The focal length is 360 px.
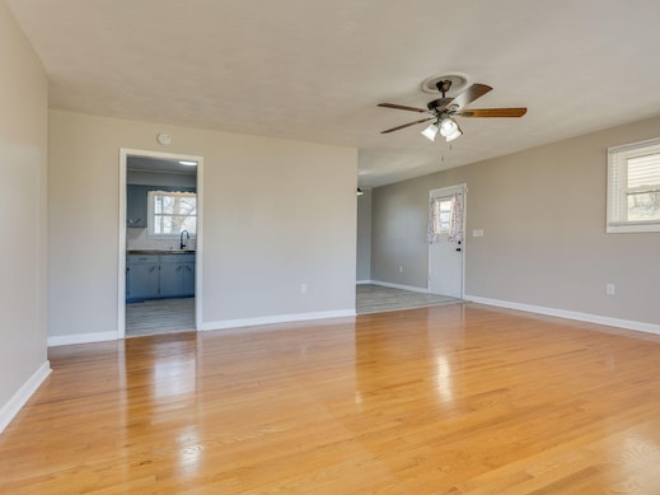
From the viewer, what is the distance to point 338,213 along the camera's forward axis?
509cm

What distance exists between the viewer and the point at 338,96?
11.0 feet

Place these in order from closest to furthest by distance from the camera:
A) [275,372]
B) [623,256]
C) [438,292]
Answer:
[275,372], [623,256], [438,292]

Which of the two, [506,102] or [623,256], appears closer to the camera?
[506,102]

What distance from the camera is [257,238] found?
4.55 metres

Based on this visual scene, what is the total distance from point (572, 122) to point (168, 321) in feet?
17.7

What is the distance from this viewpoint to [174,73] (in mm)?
2868

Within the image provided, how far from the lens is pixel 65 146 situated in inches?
142

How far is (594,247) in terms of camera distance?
4730 mm

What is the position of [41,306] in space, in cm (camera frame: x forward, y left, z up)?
(261, 214, -43)

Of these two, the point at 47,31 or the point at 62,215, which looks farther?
the point at 62,215

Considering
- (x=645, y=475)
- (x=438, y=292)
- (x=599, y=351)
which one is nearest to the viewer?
(x=645, y=475)

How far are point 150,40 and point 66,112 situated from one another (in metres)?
1.89

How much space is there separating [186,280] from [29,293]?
4.01m

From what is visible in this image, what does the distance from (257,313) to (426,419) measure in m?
2.84

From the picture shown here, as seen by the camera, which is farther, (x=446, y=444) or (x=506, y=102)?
(x=506, y=102)

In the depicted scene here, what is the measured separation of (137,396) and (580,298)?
5177mm

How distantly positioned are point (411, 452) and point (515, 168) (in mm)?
5059

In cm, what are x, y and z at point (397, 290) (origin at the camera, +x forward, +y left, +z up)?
(772, -140, -91)

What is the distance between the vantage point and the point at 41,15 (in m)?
2.12

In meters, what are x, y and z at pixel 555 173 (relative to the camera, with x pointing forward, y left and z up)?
(5.13, -3.08, 1.02)

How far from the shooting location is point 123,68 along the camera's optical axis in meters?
2.76

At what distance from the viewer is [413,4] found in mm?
2106
